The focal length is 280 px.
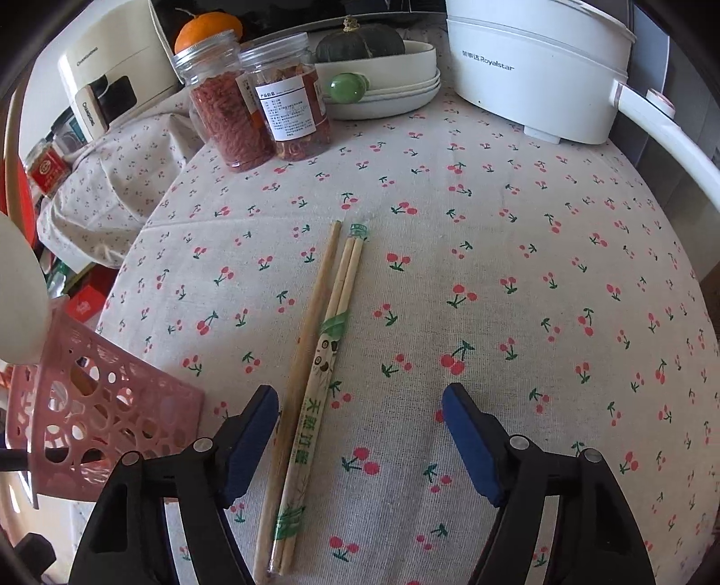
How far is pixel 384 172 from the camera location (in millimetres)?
194

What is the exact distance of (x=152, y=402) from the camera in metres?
0.096

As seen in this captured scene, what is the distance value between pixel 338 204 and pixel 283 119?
0.317 ft

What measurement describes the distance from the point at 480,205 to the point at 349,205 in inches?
3.60

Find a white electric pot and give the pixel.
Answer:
(540, 67)

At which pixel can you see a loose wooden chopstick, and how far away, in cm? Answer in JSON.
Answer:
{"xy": [301, 368], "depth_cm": 13.3}

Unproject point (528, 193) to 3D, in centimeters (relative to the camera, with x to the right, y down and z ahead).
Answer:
(12.6, -9.4, 16.8)

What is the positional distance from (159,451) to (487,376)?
0.528 feet

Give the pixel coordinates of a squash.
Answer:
(360,43)

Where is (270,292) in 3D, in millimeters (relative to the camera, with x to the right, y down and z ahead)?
(-55, -14, 158)

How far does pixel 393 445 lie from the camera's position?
0.112 m

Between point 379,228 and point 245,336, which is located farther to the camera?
point 379,228

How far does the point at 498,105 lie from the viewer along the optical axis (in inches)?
7.71

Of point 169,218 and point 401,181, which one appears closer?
point 401,181

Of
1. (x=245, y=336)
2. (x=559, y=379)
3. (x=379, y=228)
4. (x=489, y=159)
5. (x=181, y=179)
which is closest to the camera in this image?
(x=559, y=379)

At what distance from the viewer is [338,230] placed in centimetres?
17.1

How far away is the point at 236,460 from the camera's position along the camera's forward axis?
0.071 metres

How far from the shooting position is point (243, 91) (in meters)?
0.159

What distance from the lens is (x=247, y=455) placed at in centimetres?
8.0

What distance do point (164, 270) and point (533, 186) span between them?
307mm
